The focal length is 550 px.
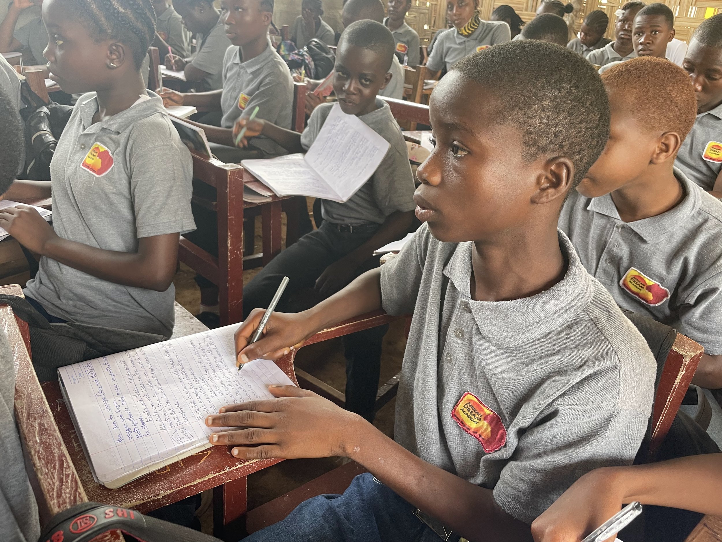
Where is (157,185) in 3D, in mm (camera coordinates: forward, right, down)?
(1231, -458, -192)

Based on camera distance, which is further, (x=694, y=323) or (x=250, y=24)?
(x=250, y=24)

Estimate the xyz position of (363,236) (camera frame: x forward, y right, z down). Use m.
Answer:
(1.99, 0.01, -0.13)

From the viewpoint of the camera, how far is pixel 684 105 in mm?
1110

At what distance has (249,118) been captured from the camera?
7.43 ft

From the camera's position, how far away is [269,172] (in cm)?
203

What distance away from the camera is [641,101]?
3.50 ft

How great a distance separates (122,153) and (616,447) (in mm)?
1137

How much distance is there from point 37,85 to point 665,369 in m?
2.67

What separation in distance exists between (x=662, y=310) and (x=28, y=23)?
4.43 meters

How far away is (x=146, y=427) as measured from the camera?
0.77 meters

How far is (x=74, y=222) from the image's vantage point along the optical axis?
51.1 inches

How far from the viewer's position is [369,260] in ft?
6.12

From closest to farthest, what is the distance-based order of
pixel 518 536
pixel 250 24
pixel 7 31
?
pixel 518 536
pixel 250 24
pixel 7 31

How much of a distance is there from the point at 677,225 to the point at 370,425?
806 mm

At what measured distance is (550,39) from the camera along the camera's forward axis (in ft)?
10.6

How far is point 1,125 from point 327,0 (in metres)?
8.36

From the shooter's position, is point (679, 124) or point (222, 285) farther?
point (222, 285)

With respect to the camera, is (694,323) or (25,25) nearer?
(694,323)

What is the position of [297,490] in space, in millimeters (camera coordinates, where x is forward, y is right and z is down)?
(1050, -123, 421)

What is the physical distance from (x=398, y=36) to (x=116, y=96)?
179 inches

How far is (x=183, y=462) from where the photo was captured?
0.74 metres

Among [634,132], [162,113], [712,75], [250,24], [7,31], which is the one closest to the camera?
[634,132]
